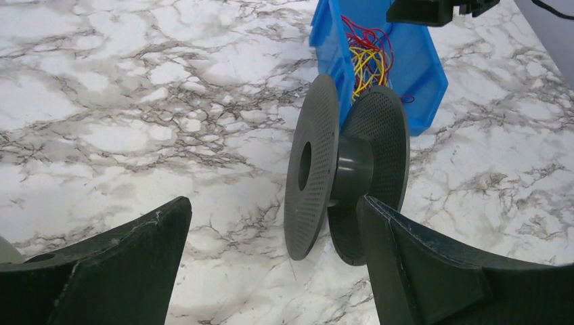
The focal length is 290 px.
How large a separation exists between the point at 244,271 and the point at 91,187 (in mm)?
217

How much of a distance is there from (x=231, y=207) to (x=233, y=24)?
327 millimetres

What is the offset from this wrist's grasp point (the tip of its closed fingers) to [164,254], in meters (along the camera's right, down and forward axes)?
(-0.042, 0.016, -0.035)

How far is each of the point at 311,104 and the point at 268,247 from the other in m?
0.190

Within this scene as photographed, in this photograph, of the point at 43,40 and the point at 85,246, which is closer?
the point at 85,246

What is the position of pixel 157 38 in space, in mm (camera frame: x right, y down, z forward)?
(-213, -204, 467)

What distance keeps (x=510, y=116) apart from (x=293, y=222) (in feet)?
1.725

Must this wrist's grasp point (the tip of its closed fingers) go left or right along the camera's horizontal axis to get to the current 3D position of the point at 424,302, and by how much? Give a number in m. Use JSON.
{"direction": "right", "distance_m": 0.044}

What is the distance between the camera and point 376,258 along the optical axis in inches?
4.70

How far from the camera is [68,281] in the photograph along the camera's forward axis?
6.4 centimetres

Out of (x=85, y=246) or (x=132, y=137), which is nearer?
(x=85, y=246)

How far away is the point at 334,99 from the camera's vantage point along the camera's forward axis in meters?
0.264

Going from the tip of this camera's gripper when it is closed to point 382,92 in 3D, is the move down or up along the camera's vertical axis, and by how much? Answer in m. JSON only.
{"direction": "up", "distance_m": 0.095}

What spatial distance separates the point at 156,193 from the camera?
1.235 feet

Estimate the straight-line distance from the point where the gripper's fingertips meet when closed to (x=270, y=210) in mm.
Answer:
255

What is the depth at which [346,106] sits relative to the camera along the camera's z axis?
1.285 feet

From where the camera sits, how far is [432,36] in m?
0.616

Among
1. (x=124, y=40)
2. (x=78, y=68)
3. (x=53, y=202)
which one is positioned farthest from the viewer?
(x=124, y=40)

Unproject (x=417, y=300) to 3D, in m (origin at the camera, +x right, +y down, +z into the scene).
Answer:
(0.037, 0.039, 0.084)

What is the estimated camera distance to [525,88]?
0.616 metres

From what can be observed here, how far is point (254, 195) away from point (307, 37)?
1.041 ft

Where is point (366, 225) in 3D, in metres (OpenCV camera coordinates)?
(0.035, 0.027, 0.134)

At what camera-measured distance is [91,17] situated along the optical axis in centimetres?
45.6

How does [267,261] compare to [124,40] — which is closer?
[267,261]

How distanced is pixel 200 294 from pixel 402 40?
0.485 meters

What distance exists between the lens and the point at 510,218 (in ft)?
1.573

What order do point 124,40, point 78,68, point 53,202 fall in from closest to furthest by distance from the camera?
point 53,202, point 78,68, point 124,40
